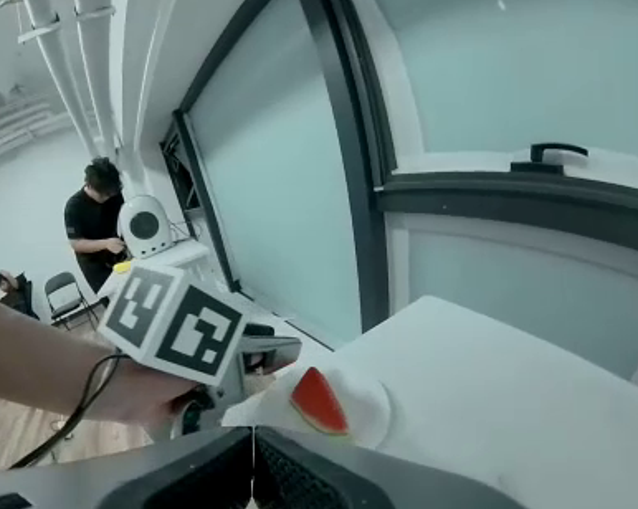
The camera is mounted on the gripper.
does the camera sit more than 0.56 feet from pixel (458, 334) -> yes
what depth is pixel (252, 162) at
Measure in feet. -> 4.6
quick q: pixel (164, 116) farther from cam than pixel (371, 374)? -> yes
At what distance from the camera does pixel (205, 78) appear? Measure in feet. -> 4.4
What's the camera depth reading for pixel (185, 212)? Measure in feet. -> 8.7
